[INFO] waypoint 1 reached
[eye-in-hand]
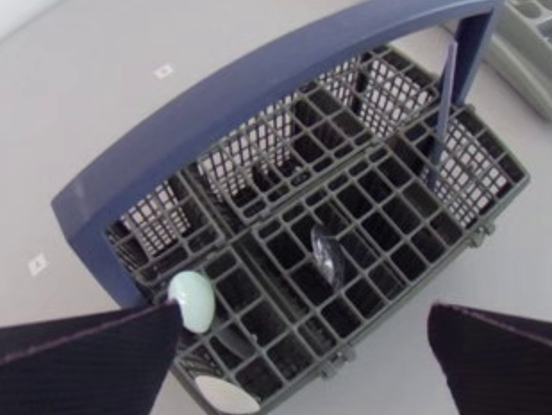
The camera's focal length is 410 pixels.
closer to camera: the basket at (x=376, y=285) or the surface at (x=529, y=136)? Measured from the camera, the closer of the basket at (x=376, y=285) and the surface at (x=529, y=136) is the basket at (x=376, y=285).
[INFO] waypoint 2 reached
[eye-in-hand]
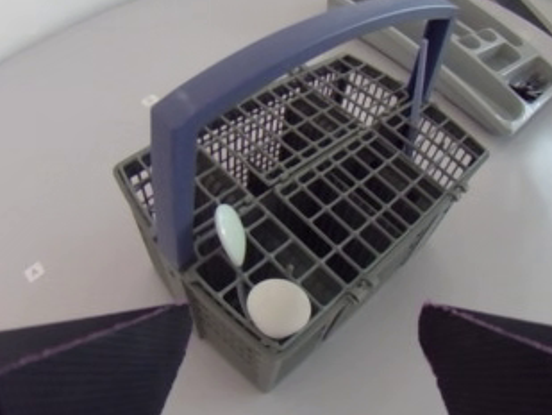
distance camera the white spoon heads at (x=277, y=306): The white spoon heads at (x=277, y=306) lie at roughly 0.165 m from the camera.
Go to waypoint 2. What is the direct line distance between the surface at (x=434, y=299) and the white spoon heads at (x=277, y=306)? The distance from the surface at (x=434, y=299) to the white spoon heads at (x=277, y=306) is 0.215 m.
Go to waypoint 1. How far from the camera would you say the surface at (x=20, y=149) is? Looking through the camera, the surface at (x=20, y=149) is about 0.370 m away.
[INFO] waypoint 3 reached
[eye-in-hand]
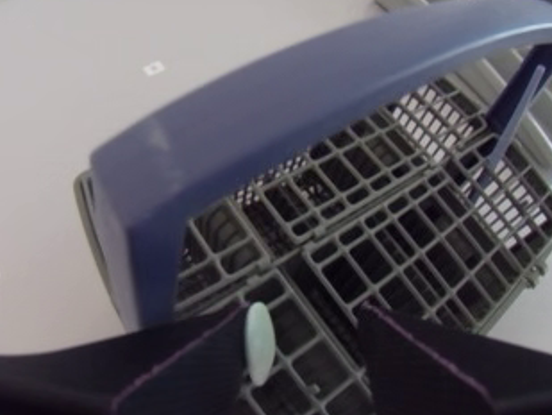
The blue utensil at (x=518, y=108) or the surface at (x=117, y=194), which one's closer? Measured from the camera, the closer of the surface at (x=117, y=194) and the blue utensil at (x=518, y=108) is the surface at (x=117, y=194).
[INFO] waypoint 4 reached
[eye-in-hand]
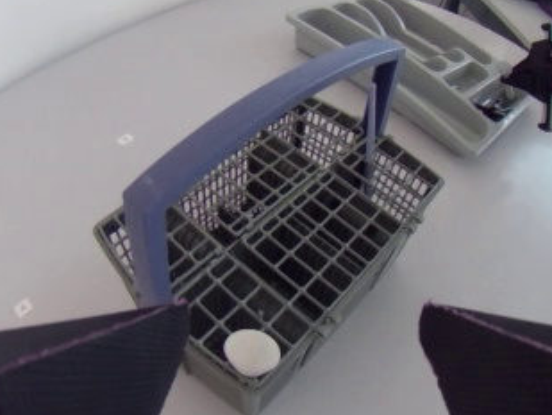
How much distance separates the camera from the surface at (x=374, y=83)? The camera's distance to the surface at (x=374, y=83) comes out to 0.281 m.
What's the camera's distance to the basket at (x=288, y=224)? The distance from the camera to the basket at (x=288, y=224) is 0.266 m.
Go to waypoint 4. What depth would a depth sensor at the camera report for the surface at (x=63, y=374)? The surface at (x=63, y=374) sits 0.053 m from the camera.
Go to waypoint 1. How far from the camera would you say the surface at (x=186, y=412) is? The surface at (x=186, y=412) has a depth from the camera of 0.263 m.
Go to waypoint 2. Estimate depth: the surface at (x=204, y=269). The surface at (x=204, y=269) has a depth from the camera of 0.197 m.
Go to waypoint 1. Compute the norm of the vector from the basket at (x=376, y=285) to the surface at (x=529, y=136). The basket at (x=376, y=285) and the surface at (x=529, y=136) sit about 0.306 m from each other.
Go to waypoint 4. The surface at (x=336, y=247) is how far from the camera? The range from the camera to the surface at (x=336, y=247) is 0.259 m.
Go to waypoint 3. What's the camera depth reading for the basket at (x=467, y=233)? The basket at (x=467, y=233) sits 0.172 m from the camera.
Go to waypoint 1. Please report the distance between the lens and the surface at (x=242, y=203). The camera is separated from the surface at (x=242, y=203) by 0.207 m.
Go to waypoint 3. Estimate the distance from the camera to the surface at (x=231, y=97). The camera sees the surface at (x=231, y=97) at a depth of 0.066 m.
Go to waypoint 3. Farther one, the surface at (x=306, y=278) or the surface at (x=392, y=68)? Of the surface at (x=306, y=278) and the surface at (x=392, y=68), the one sitting further away is the surface at (x=306, y=278).
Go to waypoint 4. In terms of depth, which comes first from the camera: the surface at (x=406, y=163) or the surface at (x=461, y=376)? For the surface at (x=406, y=163) versus the surface at (x=461, y=376), closer to the camera is the surface at (x=461, y=376).
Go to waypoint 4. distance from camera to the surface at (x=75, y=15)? The surface at (x=75, y=15) appears at a camera distance of 0.565 m.
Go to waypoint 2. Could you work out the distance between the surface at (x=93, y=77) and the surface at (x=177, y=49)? The real-world distance between the surface at (x=93, y=77) and the surface at (x=177, y=49) is approximately 0.121 m.
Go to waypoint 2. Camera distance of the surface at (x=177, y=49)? The depth at the surface at (x=177, y=49) is 0.513 m.
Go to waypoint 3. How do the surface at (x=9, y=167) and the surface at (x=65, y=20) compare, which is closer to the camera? Between the surface at (x=9, y=167) and the surface at (x=65, y=20), the one more in the foreground is the surface at (x=9, y=167).
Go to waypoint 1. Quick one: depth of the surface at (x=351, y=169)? The z-distance from the camera to the surface at (x=351, y=169) is 0.210 m.
